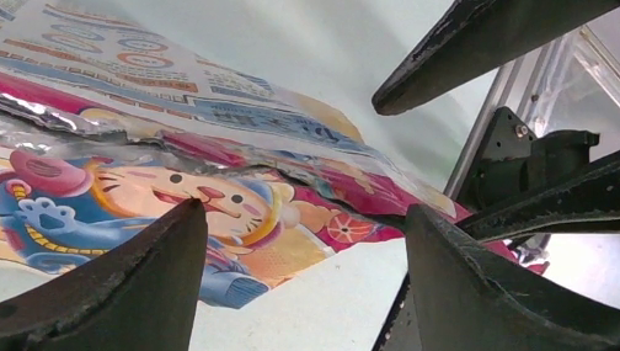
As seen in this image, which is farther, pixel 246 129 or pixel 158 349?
pixel 246 129

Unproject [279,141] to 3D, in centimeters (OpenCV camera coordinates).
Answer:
(-0.9, -1.1, 16.4)

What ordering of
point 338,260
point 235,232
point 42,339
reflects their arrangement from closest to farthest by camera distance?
1. point 42,339
2. point 235,232
3. point 338,260

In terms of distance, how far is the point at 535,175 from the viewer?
0.487 meters

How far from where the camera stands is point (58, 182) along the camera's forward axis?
0.206m

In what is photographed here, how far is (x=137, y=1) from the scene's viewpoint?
0.424 m

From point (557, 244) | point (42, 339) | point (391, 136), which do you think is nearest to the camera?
point (42, 339)

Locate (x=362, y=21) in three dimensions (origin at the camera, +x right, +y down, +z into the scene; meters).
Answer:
(0.054, -0.159, 0.537)

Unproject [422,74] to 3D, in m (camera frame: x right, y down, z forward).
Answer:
(0.030, -0.027, 0.139)

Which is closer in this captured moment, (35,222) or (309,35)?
(35,222)

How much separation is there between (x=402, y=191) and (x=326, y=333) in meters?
0.341

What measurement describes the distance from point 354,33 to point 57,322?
495 millimetres

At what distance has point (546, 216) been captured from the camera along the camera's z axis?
4.64 inches

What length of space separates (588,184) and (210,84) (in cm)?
14.9

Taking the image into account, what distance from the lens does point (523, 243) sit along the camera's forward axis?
0.600 meters

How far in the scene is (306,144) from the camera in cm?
16.9

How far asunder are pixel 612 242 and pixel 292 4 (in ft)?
1.675

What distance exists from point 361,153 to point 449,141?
1.365 ft

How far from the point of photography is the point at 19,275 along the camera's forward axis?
36.4cm

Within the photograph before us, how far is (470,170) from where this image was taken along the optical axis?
56.9 centimetres

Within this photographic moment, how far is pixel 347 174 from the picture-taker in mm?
153

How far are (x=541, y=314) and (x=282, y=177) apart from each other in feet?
0.236
